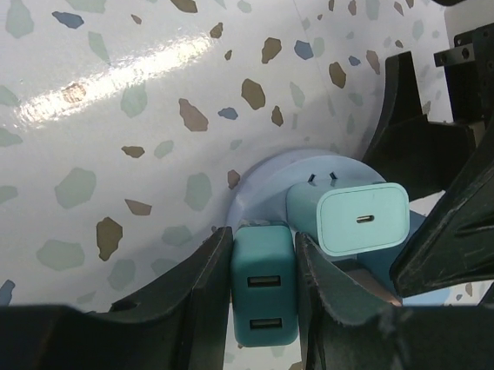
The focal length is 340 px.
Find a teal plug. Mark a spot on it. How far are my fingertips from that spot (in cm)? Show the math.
Where the fingertips would meet: at (264, 236), depth ≈ 14.8 cm
Teal plug: at (263, 260), depth ≈ 12.2 cm
Forward = object depth - fingertip depth = 12.2 - 14.8 = -2.6 cm
Right of the fingertips ≈ 0.1 cm
Down from the fingertips ≈ 0.4 cm
Total distance = sqrt(forward^2 + right^2 + down^2) = sqrt((-2.6)^2 + 0.1^2 + 0.4^2) = 2.6 cm
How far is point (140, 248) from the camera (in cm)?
17.2
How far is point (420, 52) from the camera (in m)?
0.293
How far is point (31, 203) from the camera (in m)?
0.144
